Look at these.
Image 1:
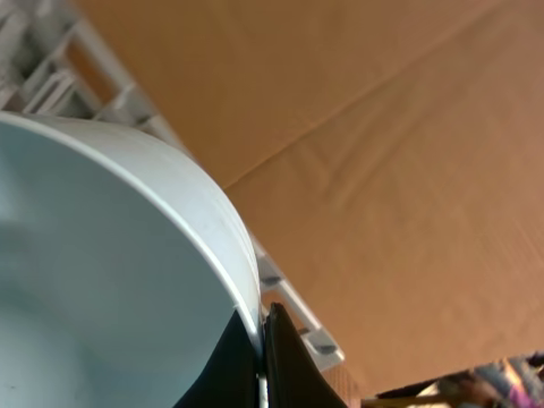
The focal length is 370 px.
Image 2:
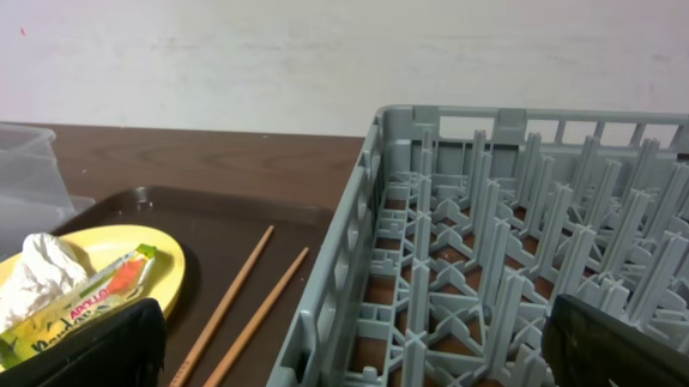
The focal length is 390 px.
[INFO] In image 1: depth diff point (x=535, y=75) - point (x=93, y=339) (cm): 20.4
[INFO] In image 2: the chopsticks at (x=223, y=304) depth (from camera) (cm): 31.4
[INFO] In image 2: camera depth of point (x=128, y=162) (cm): 57.2
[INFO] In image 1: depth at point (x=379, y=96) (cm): 38.1
